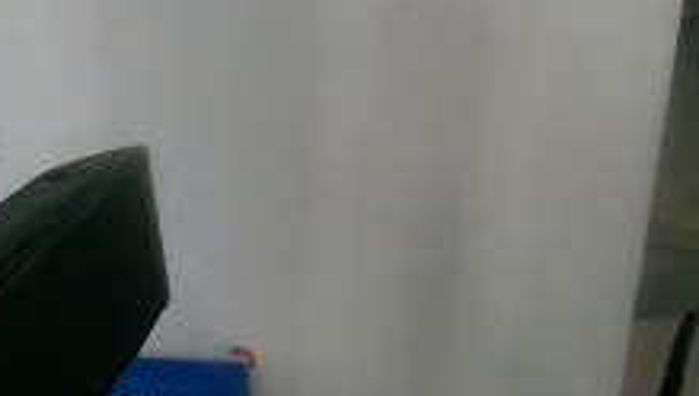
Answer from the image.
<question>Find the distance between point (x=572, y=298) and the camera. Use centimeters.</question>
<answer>24.6</answer>
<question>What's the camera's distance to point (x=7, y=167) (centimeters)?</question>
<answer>25.2</answer>
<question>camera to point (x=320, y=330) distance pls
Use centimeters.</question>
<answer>26.2</answer>
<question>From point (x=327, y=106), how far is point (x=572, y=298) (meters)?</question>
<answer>0.111</answer>
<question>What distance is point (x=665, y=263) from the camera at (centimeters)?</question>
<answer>34.8</answer>
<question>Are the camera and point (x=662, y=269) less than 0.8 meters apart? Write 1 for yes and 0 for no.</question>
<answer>1</answer>
